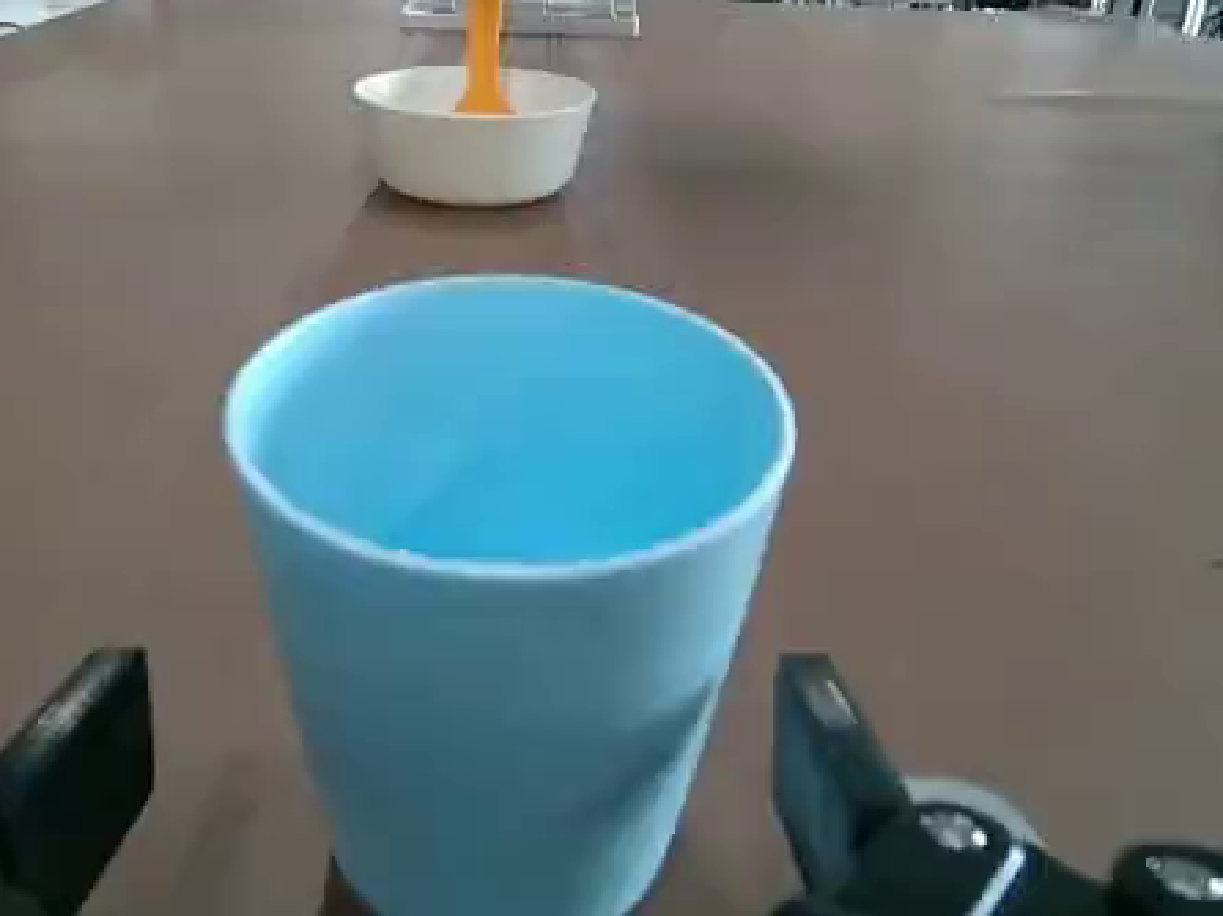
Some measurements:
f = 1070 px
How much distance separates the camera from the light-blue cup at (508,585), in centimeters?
Looks like 11.4 cm.
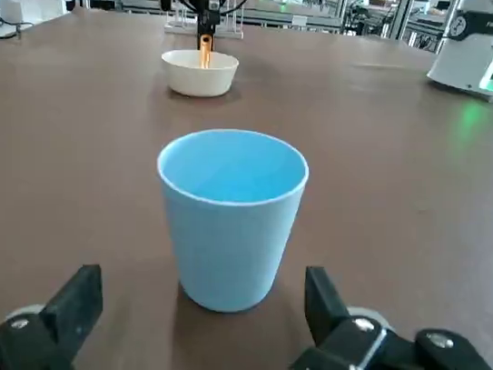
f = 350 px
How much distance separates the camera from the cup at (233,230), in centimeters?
Looks like 15.6 cm.
